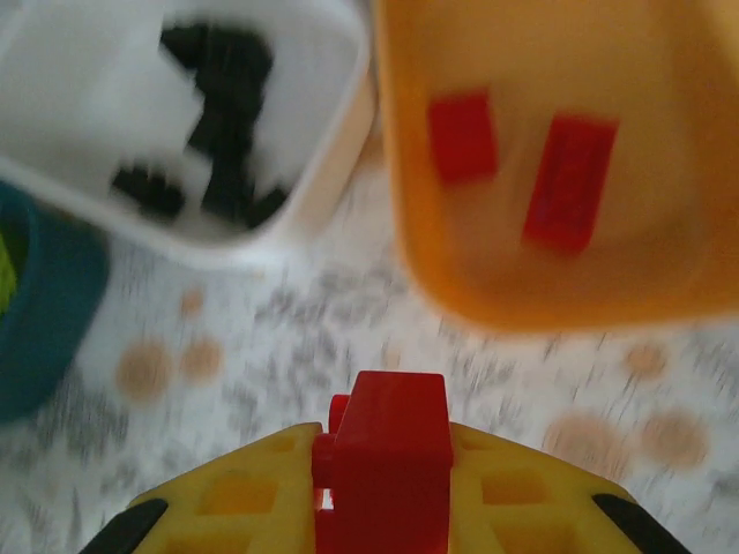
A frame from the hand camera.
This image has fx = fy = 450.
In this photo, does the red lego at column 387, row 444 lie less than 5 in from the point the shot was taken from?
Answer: Yes
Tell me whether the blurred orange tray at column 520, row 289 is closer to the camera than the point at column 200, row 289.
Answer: Yes
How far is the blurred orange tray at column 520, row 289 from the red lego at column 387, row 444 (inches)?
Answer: Approximately 7.4 in
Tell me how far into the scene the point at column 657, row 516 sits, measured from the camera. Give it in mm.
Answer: Approximately 208 mm
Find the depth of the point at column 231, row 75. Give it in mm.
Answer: Approximately 279 mm
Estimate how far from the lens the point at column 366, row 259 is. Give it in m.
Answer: Approximately 0.268 m
